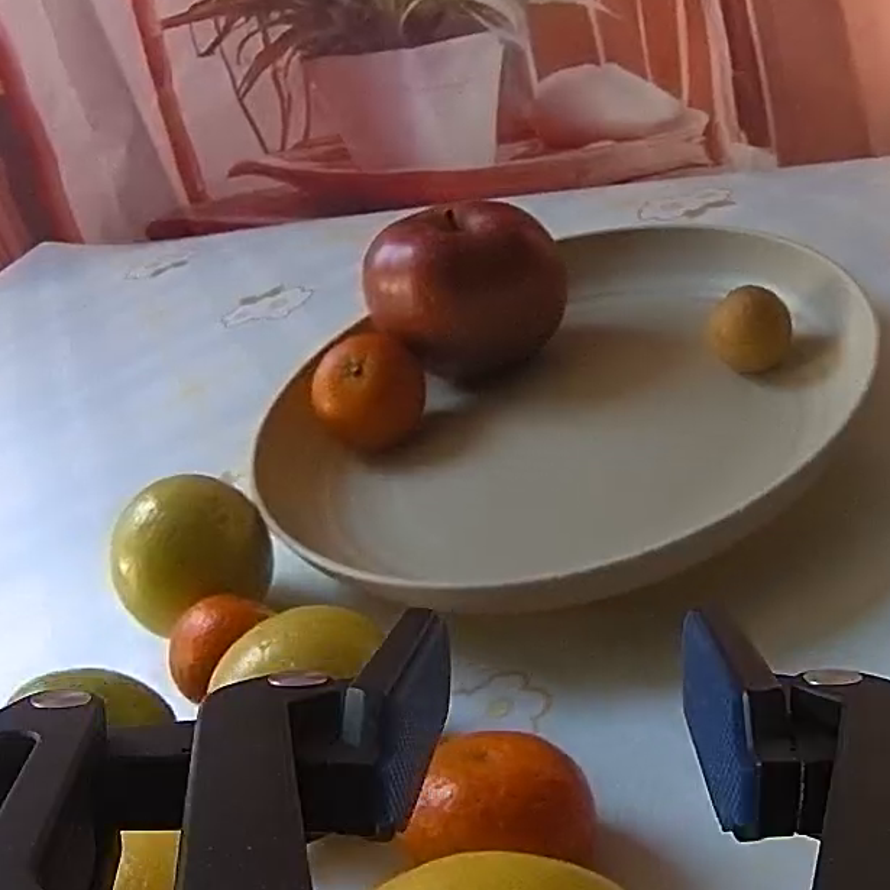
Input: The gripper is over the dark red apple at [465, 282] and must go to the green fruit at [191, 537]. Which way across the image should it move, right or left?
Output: left
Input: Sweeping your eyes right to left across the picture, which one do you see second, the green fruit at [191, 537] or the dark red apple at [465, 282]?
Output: the green fruit
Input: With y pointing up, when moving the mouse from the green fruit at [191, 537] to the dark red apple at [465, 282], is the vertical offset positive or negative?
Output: positive
